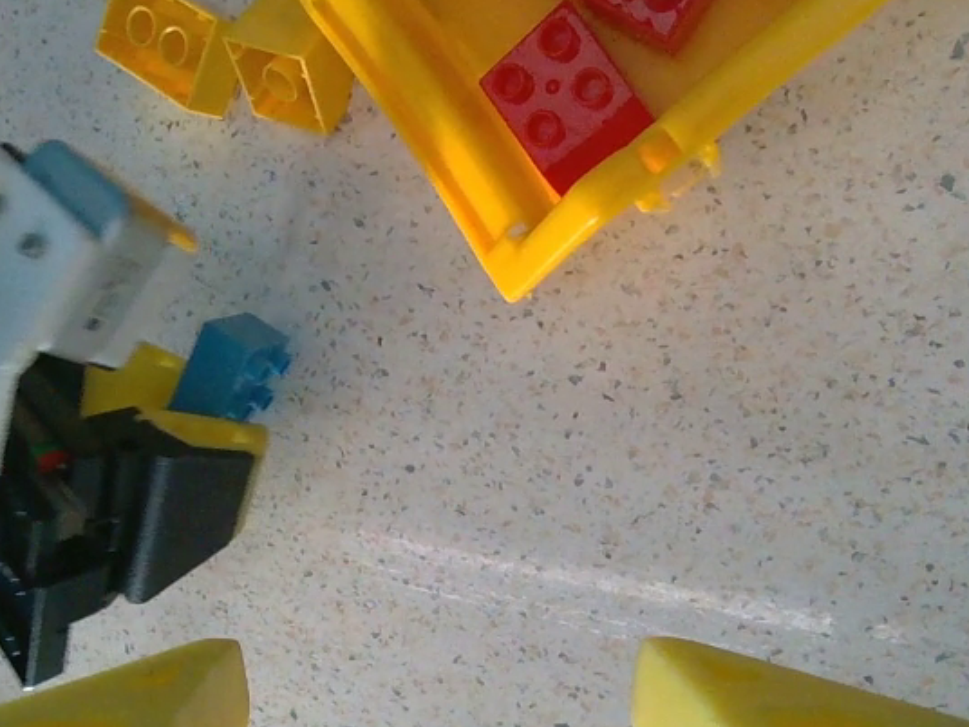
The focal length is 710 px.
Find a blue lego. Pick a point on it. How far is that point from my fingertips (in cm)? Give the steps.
Where the fingertips would meet: at (438, 673), depth ~ 9.3 cm
Blue lego: at (237, 353), depth ~ 23.4 cm
Forward = object depth - fingertip depth = 23.4 - 9.3 = 14.1 cm
Right of the fingertips ~ -6.4 cm
Down from the fingertips ~ -5.3 cm
Distance = sqrt(forward**2 + right**2 + down**2) = sqrt(14.1**2 + (-6.4)**2 + (-5.3)**2) = 16.4 cm
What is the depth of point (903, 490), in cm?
19.9
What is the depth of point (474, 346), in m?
0.243
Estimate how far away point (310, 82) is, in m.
0.219
